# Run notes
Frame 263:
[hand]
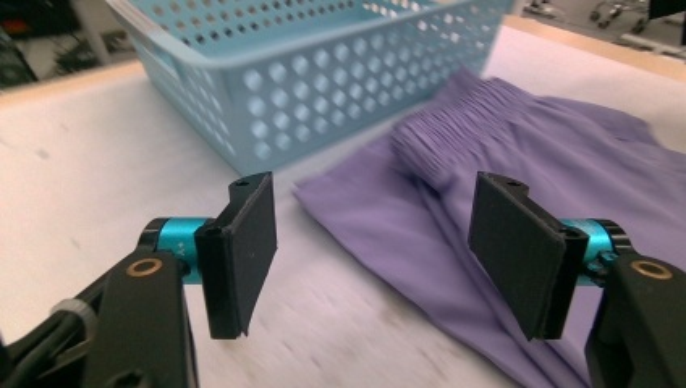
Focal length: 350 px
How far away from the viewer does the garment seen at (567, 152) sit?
In this image, the depth of the garment seen at (567, 152) is roughly 22.3 centimetres.

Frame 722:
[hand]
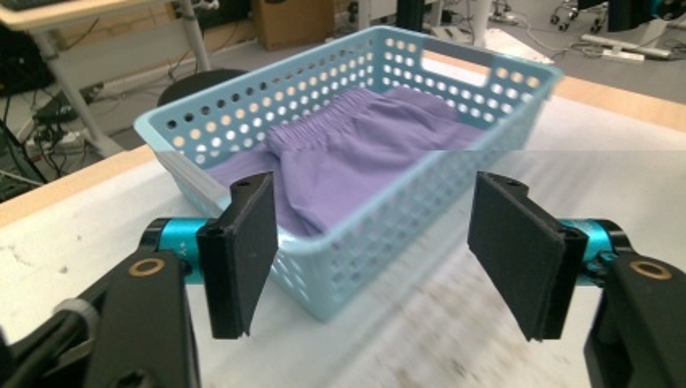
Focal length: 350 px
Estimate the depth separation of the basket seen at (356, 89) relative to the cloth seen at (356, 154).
Depth-wise, the basket seen at (356, 89) exceeds the cloth seen at (356, 154) by 6.5 centimetres.

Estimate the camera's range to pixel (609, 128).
The camera's distance to pixel (609, 128) comes out to 38.5 centimetres.

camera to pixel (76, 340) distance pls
From the lens, pixel (76, 340) is about 5.8 centimetres away.

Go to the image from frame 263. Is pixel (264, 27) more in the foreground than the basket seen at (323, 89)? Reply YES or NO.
NO

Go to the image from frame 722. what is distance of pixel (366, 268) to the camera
The distance from the camera to pixel (366, 268) is 22.1 centimetres.

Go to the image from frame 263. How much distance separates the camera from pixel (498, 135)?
The distance from the camera to pixel (498, 135) is 23.4 centimetres.

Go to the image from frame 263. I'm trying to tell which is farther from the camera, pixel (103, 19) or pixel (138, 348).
Of pixel (103, 19) and pixel (138, 348), the one with the larger depth is pixel (103, 19).

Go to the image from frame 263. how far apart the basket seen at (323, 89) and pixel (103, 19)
Measured point to point, the basket seen at (323, 89) and pixel (103, 19) are 163.3 centimetres apart.

